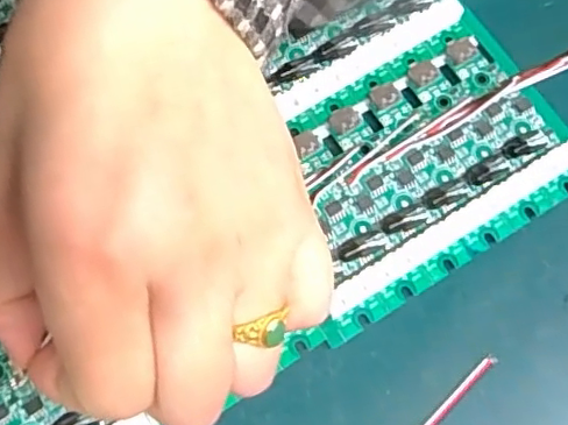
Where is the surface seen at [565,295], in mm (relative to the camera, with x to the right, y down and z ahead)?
(88, 26, 208)

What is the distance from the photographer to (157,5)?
0.153 metres

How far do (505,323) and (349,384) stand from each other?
52 millimetres

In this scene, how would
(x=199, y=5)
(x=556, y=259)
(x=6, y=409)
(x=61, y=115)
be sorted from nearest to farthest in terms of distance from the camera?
(x=61, y=115) → (x=199, y=5) → (x=6, y=409) → (x=556, y=259)

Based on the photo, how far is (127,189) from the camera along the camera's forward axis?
0.135m

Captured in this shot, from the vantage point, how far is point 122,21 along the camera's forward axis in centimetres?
14.7

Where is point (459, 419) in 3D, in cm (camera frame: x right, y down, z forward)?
(5.2, 6.2, 19.7)

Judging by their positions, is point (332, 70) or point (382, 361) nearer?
point (382, 361)

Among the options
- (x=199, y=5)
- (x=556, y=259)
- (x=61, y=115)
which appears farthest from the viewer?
(x=556, y=259)

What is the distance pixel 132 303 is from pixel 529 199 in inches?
5.32

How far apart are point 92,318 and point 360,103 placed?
12.3cm

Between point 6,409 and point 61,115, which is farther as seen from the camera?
point 6,409

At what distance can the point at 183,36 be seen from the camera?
155 mm

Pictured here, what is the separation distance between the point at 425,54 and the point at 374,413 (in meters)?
0.121

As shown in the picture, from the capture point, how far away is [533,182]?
0.213m

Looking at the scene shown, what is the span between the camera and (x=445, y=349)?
202 mm

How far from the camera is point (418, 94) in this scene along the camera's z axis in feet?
0.731

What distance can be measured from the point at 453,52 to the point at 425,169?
0.044 metres

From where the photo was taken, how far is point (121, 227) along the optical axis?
13.4cm

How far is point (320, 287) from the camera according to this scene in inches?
6.91

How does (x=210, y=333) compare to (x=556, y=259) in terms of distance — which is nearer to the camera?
(x=210, y=333)

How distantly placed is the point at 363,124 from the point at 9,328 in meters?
0.126

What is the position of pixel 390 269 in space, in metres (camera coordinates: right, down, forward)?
(0.032, 0.017, 0.201)
